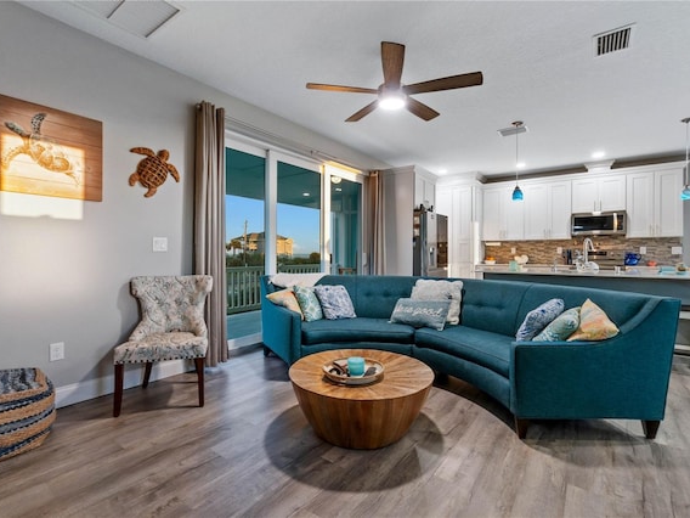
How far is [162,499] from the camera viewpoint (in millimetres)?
1593

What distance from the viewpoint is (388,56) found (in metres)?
2.38

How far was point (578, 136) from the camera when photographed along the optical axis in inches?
189

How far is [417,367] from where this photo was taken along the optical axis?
2236 millimetres

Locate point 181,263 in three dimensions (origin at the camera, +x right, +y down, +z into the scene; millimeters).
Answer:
(-1567, 41, 3311)

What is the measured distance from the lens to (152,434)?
2177mm

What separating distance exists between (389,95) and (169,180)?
2133mm

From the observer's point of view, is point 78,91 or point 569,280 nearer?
point 78,91

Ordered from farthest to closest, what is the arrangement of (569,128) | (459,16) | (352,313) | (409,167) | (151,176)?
(409,167) → (569,128) → (352,313) → (151,176) → (459,16)

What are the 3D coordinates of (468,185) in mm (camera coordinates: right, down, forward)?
(2530, -1506, 6959)

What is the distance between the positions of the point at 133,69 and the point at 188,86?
0.49 metres

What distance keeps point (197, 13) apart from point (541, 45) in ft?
8.70

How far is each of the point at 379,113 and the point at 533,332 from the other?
9.85 ft

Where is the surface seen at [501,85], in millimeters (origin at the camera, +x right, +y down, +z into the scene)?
(1558, -1725, 3378)

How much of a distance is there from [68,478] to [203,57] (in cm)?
314

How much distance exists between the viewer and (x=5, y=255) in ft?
7.78

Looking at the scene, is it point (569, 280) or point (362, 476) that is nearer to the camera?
point (362, 476)

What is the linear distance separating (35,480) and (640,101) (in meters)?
5.86

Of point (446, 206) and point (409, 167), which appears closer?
point (409, 167)

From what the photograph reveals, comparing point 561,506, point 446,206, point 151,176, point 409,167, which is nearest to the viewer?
point 561,506

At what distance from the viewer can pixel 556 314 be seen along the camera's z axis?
2.40m

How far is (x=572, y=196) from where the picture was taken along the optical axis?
632 centimetres

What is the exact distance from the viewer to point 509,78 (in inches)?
128
